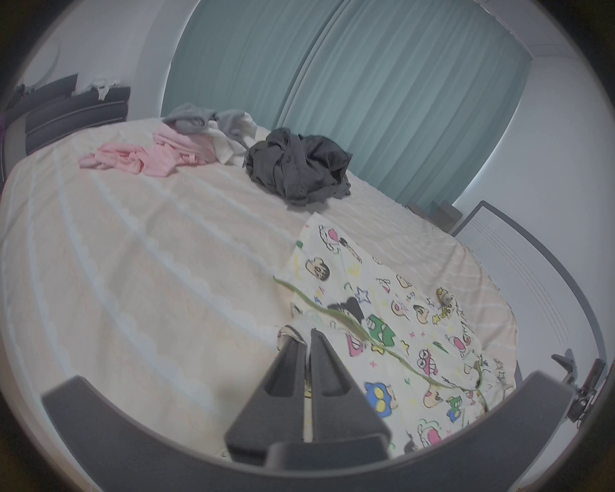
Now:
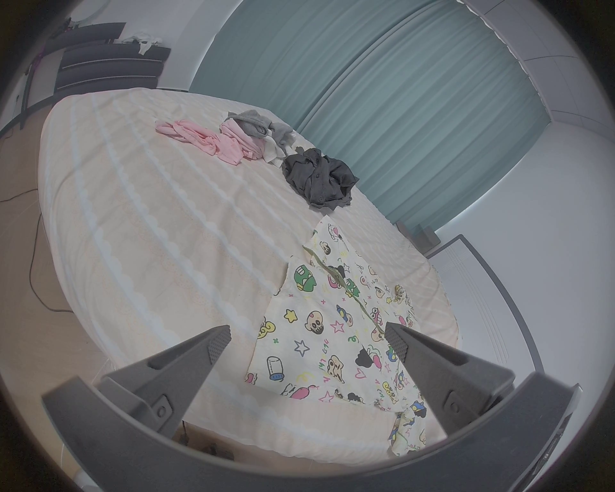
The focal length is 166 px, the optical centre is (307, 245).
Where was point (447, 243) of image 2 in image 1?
[470, 214]
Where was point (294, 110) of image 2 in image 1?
[267, 111]
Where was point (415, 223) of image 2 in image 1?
[428, 200]
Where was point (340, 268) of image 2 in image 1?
[351, 302]
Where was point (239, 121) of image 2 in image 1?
[172, 122]
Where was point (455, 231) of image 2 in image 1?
[475, 199]
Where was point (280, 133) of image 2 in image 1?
[227, 120]
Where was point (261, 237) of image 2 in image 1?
[184, 283]
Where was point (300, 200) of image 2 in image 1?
[272, 200]
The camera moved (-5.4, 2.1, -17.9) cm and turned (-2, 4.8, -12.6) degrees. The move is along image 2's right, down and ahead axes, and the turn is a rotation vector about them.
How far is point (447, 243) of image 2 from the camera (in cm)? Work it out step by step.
In image 1: (470, 214)
Lens distortion: too large to triangulate
Depth ≈ 124.9 cm
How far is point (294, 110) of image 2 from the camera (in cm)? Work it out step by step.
In image 1: (267, 111)
Lens distortion: too large to triangulate
Depth ≈ 128.3 cm
